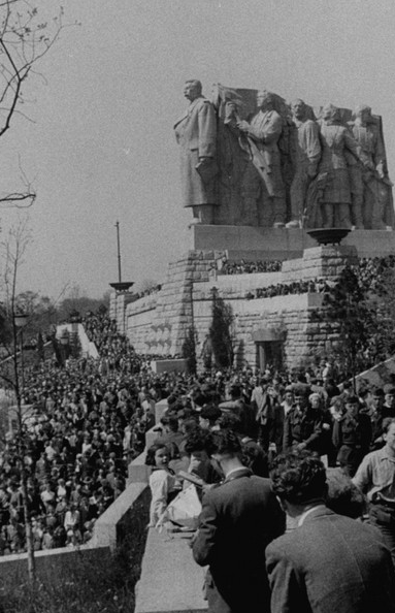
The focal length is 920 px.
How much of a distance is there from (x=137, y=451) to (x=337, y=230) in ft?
42.4

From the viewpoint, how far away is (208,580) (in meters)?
4.41

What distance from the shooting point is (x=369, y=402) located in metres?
15.7

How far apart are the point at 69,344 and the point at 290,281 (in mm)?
24286

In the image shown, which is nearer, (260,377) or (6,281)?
(6,281)

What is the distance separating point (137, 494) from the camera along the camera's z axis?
1090 cm

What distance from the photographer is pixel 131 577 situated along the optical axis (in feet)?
28.9

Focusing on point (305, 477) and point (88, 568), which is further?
point (88, 568)

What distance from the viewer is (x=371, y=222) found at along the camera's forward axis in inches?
1909

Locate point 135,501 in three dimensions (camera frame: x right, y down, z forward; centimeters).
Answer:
(-72, 226, 1069)

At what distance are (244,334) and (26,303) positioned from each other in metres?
13.1

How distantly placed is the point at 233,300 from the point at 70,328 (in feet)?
70.2

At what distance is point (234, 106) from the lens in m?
45.0

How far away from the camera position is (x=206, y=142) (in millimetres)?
43950

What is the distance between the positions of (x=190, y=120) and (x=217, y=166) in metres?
2.62

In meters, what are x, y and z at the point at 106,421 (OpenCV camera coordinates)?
(-2.04, 2.60, 20.79)

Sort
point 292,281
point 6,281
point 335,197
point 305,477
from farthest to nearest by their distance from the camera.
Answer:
point 335,197 > point 292,281 > point 6,281 > point 305,477

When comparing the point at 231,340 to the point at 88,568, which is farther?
the point at 231,340

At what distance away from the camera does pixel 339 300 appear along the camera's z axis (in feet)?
86.6

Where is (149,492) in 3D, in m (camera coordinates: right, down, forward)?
(-0.59, 2.26, 11.15)

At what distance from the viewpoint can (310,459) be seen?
3312 mm

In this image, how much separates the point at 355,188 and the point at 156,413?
33.4 meters

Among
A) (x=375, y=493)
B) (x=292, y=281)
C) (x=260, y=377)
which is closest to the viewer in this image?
(x=375, y=493)
